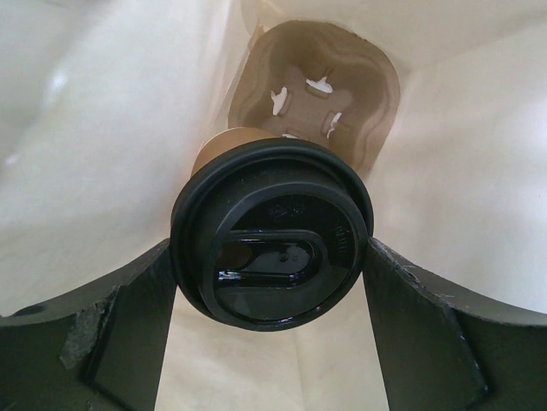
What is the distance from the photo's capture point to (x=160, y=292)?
11.9 cm

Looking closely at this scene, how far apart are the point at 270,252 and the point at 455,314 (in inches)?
2.81

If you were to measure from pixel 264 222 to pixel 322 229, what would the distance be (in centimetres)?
2.4

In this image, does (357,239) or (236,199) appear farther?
(357,239)

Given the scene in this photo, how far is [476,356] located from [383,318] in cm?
5.7

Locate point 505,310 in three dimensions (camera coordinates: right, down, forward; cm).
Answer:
(5.1, 2.3, 7.3)

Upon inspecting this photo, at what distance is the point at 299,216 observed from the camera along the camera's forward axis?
12.9 centimetres

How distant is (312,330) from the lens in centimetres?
28.3

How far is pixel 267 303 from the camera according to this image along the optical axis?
137 millimetres

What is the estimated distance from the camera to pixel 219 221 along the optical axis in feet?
0.383

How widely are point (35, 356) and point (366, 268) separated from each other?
11.6 centimetres

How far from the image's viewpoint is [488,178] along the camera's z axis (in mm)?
220

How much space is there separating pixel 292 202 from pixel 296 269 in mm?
30

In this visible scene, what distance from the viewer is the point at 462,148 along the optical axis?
0.231m

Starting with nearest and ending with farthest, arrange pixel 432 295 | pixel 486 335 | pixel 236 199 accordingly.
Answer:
pixel 486 335
pixel 432 295
pixel 236 199

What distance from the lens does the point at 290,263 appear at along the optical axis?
13.6cm

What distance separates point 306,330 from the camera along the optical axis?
286 mm

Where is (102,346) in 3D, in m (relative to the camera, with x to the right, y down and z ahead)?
(-0.040, 0.033, 0.080)

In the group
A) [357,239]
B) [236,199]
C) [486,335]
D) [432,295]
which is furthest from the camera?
[357,239]

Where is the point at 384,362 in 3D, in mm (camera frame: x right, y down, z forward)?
(39, 56, 119)

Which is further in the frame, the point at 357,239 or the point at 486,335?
the point at 357,239

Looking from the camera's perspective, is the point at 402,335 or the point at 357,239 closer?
the point at 402,335

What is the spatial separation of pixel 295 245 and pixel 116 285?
66 millimetres
